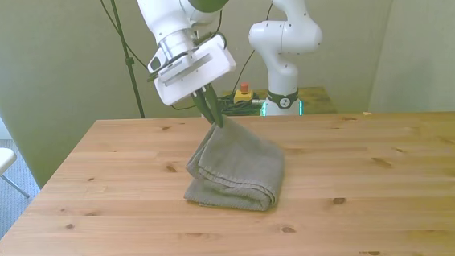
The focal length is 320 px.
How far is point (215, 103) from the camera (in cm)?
73.2
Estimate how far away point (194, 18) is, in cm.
70.7
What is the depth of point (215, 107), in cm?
73.2
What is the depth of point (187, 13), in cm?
70.2
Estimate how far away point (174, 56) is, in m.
0.68
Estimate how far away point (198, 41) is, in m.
0.69
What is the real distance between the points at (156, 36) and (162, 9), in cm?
5.8
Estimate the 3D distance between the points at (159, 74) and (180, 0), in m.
0.17
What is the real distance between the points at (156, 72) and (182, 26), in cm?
12.3
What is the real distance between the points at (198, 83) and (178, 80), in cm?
5.2
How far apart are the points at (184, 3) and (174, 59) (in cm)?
12.1
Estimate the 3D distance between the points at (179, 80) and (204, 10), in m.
0.16
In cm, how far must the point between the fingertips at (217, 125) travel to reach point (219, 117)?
1.7
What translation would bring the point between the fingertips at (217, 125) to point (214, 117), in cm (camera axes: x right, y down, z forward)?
-0.6, -1.8, -1.6
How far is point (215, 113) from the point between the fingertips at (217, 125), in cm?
3.1
